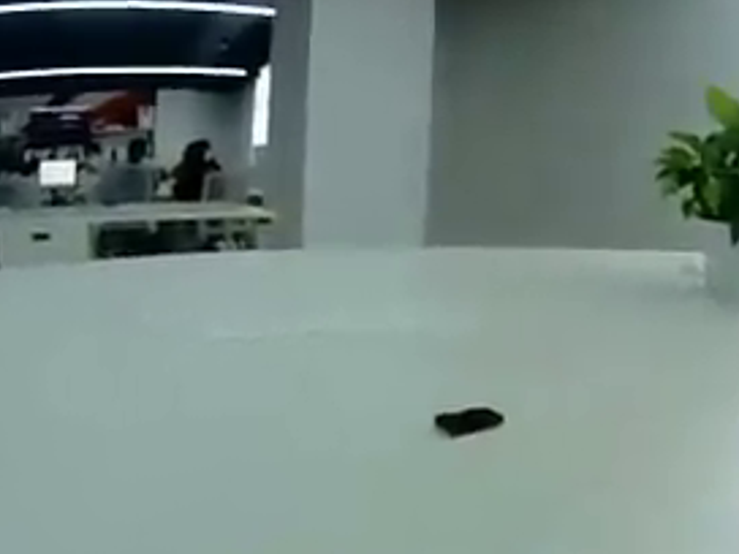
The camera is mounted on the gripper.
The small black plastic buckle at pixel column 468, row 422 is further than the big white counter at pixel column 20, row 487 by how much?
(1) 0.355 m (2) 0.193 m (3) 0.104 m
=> (3) 0.104 m
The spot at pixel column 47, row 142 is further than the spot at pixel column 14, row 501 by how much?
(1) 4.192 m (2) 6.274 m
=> (1) 4.192 m
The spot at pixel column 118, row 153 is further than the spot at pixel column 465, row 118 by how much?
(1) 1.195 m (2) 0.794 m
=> (2) 0.794 m
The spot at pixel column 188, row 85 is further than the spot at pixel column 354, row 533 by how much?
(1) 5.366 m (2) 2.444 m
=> (1) 5.366 m
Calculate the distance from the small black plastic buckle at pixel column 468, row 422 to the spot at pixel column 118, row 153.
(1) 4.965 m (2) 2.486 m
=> (1) 4.965 m
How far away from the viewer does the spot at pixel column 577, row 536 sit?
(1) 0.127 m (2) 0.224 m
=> (2) 0.224 m
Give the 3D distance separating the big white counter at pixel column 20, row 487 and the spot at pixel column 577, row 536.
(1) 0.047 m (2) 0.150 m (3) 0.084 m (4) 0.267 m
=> (4) 0.267 m
